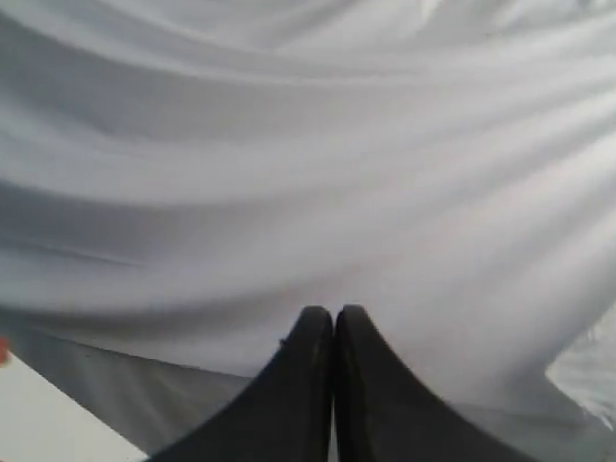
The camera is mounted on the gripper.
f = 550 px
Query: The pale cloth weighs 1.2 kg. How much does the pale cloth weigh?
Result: The pale cloth weighs 1.2 kg.
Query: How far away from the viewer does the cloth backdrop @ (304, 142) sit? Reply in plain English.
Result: I'd say 103.7 cm.
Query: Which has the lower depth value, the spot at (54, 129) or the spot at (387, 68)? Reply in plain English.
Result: The spot at (387, 68) is closest.
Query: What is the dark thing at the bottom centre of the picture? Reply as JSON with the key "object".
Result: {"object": "gripper fingers"}
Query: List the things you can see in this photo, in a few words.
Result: Pale draped cloth, dark gripper fingers, a bit of something reddish at the left edge
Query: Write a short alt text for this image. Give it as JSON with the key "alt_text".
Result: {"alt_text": "Blurry view of a pale grey cloth hanging in folds, with dark gripper fingers at the bottom."}
